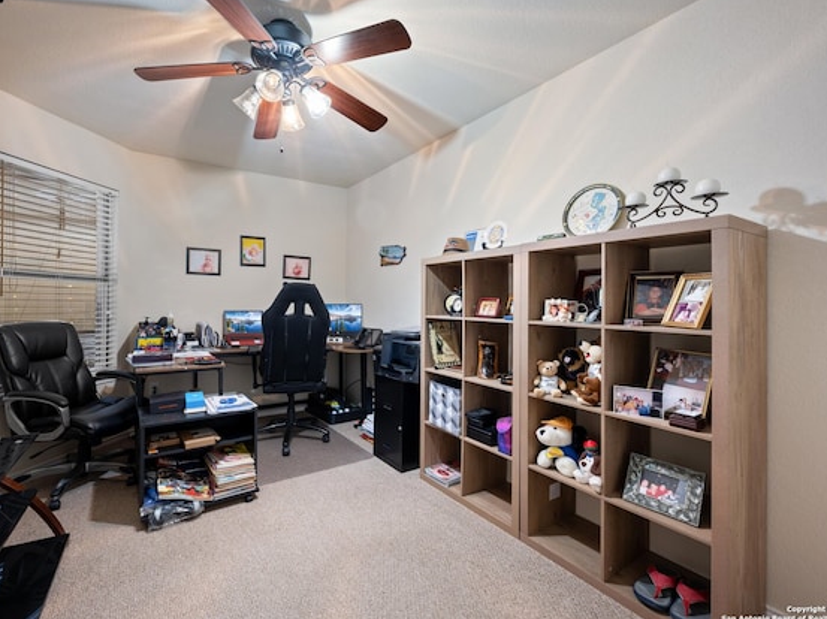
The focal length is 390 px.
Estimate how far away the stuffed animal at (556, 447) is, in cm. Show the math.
Opposite edges: (564, 416), (564, 476)
True size: about 29.6 cm
Apparent size = 476 - 416 = 60 px
Distance from the camera = focal length * true size / apparent size = 390 * 29.6 / 60 = 192.4 cm
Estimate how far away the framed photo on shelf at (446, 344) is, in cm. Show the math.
Opposite edges: (442, 321), (446, 368)
True size: about 32.3 cm
Apparent size = sqrt((446 - 442)^2 + (368 - 321)^2) = 47 px
Distance from the camera = focal length * true size / apparent size = 390 * 32.3 / 47 = 268.0 cm
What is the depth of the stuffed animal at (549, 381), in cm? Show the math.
Opposite edges: (552, 360), (552, 397)
True size: about 18.6 cm
Apparent size = 397 - 360 = 37 px
Distance from the camera = focal length * true size / apparent size = 390 * 18.6 / 37 = 196.1 cm
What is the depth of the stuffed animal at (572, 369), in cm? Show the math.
Opposite edges: (570, 346), (570, 388)
True size: about 21.0 cm
Apparent size = 388 - 346 = 42 px
Distance from the camera = focal length * true size / apparent size = 390 * 21.0 / 42 = 195.0 cm
